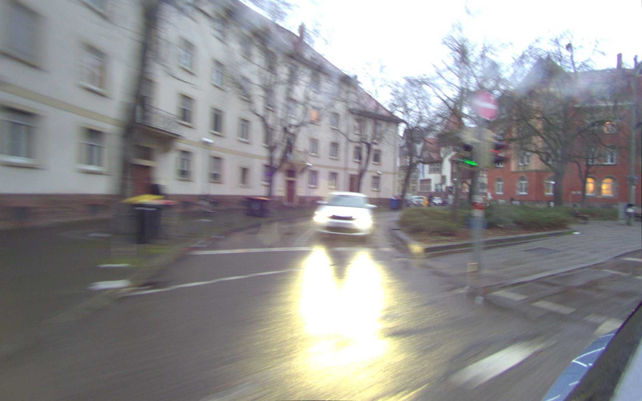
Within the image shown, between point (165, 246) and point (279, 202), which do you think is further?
point (279, 202)

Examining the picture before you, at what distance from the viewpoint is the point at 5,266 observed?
574 cm

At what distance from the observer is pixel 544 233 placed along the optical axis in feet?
40.9

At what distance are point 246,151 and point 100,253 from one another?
18.4 m

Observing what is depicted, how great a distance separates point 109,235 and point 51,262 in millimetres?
2850

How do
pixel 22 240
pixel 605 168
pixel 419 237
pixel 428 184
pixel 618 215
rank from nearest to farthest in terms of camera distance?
pixel 22 240 → pixel 419 237 → pixel 618 215 → pixel 605 168 → pixel 428 184

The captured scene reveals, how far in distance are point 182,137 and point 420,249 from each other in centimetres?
1506

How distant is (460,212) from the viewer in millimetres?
17027

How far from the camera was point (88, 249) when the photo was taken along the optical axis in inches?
291

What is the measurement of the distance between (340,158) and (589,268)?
28130 mm

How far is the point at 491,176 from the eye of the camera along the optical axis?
53224mm

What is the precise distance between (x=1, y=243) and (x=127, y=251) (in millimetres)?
2738

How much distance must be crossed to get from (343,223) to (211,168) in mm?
13453

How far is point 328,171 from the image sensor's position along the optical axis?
33864 mm

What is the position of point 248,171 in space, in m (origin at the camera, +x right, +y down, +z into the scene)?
(-5.19, -1.82, 25.22)

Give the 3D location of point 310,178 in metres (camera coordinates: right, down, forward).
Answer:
(-0.62, -1.68, 32.87)

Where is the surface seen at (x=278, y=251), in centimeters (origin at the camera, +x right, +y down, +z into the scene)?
(-99, 137, 867)

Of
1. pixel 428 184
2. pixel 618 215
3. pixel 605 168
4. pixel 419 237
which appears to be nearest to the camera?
pixel 419 237

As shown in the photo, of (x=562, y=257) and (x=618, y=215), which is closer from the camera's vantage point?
(x=562, y=257)

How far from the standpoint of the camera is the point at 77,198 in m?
12.1

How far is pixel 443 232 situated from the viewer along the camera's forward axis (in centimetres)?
1188

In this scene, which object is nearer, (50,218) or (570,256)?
(570,256)

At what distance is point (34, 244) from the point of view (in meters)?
7.41
